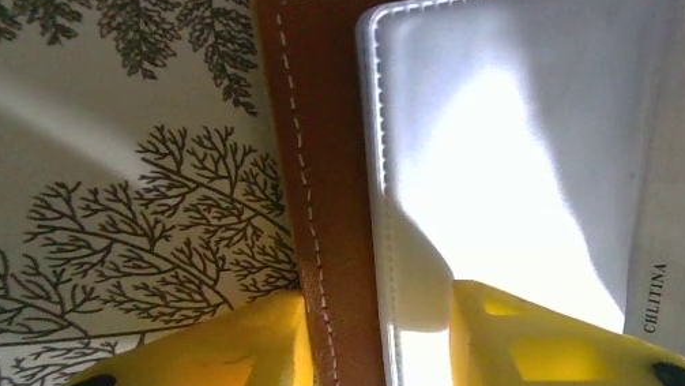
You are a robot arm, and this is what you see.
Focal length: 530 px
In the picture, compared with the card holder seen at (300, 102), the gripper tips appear lower.
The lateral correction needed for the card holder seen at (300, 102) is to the left.
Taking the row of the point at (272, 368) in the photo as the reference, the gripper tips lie above it.
